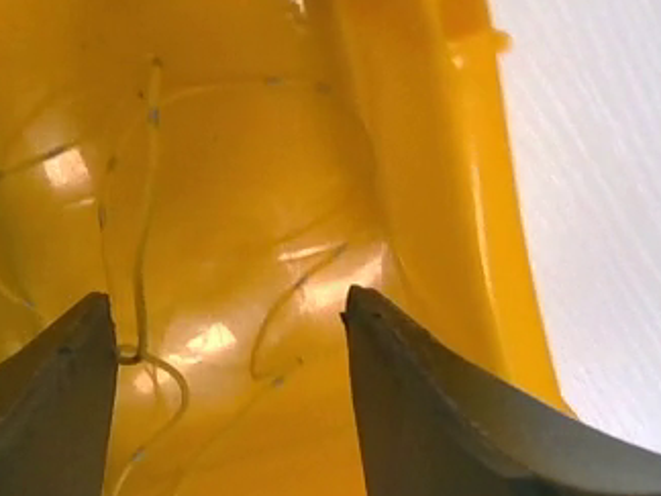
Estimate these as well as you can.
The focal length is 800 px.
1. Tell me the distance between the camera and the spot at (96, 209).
I'd estimate 0.195 m.
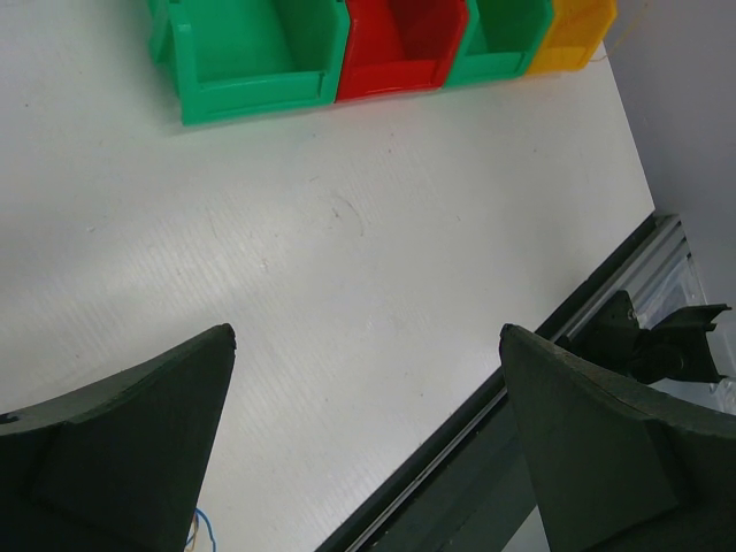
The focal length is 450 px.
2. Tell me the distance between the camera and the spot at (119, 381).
I'd estimate 0.096 m.
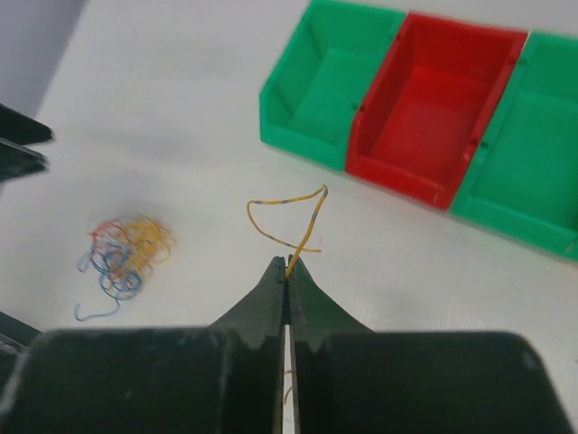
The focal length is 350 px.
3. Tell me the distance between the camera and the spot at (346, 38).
I'd estimate 0.455 m.
